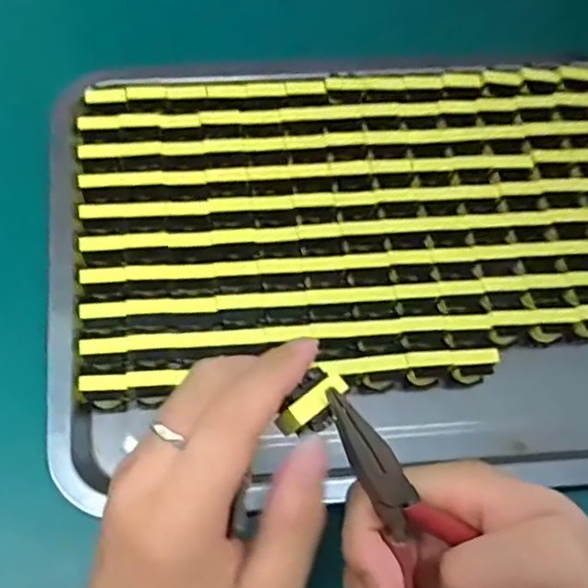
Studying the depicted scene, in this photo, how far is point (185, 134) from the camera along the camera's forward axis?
380mm

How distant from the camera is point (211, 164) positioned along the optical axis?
14.82 inches

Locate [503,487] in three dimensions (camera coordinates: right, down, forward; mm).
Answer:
(76, 72, 234)

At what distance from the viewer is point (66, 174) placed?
359 mm

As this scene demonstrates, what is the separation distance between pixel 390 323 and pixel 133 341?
0.14 m

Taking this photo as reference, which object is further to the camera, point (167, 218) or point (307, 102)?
point (307, 102)

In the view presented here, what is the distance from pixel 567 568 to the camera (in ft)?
0.67

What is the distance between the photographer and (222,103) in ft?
1.31

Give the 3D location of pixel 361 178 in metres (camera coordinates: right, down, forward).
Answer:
(0.037, -0.066, 0.385)

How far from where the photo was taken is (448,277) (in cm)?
36.7

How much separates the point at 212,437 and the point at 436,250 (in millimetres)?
211

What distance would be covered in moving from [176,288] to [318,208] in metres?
0.10

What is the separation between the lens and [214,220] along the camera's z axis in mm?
364

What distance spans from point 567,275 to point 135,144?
25.7 cm

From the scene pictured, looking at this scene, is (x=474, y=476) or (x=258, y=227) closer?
(x=474, y=476)

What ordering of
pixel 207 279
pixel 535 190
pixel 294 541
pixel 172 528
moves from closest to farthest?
1. pixel 172 528
2. pixel 294 541
3. pixel 207 279
4. pixel 535 190

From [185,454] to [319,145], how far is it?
0.24 meters

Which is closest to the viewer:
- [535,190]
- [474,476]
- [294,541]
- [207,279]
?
[294,541]

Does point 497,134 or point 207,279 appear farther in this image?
point 497,134

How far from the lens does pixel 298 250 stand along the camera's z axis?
357 mm

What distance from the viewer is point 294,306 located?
0.34 meters

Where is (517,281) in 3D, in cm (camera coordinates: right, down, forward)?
(12.2, -0.5, 37.0)

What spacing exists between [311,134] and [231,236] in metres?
0.09
